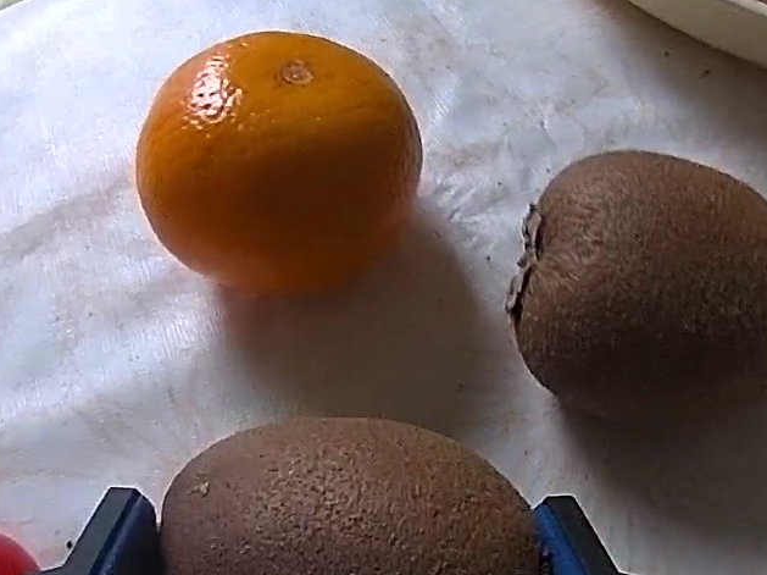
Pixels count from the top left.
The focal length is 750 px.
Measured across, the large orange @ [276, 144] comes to 2.1 inches.
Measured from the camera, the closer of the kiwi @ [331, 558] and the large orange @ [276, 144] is the kiwi.
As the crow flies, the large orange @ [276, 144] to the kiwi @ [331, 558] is 2.8 inches.
